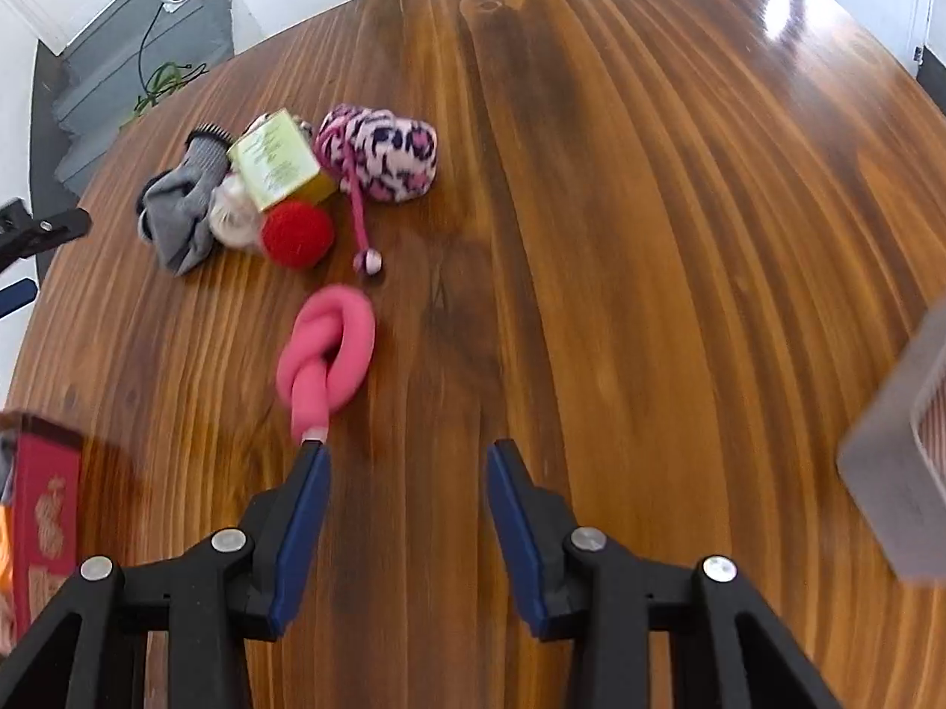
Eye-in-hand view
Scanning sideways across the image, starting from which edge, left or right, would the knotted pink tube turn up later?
Right
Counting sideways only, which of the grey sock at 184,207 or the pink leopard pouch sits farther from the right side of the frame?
The grey sock
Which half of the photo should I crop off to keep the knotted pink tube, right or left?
Right
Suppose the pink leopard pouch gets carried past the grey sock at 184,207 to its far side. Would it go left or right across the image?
Left
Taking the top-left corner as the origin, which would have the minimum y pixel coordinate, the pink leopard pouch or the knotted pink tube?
The pink leopard pouch
